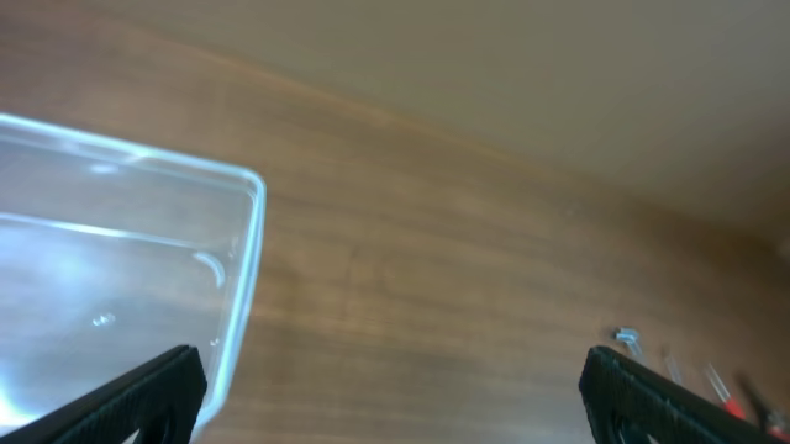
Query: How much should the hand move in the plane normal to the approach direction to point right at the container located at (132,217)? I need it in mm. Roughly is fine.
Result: 237 mm left; 81 mm down
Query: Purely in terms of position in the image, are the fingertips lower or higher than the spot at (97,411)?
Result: higher
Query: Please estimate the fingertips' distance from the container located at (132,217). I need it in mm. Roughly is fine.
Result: 355 mm
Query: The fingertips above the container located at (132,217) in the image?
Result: no
